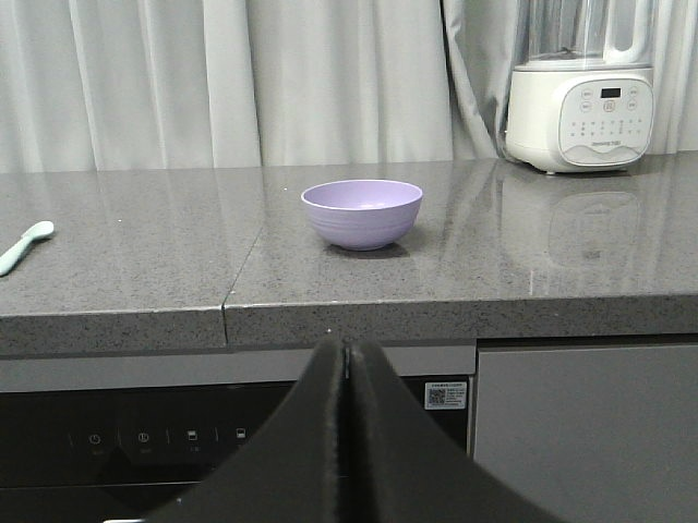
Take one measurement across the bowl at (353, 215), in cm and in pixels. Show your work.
Actual size ~ 11.3 cm
Endpoints: (308, 215), (416, 215)
Size in the image = 416 - 308 = 108 px
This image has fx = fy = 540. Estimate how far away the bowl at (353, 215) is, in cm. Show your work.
Distance = focal length * actual size / size in the image = 540 * 11.3 / 108 = 56.5 cm
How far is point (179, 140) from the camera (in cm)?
107.0
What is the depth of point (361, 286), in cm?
50.5
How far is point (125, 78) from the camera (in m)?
1.040
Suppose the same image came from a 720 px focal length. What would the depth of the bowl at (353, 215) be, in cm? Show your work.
Distance = focal length * actual size / size in the image = 720 * 11.3 / 108 = 75.3 cm
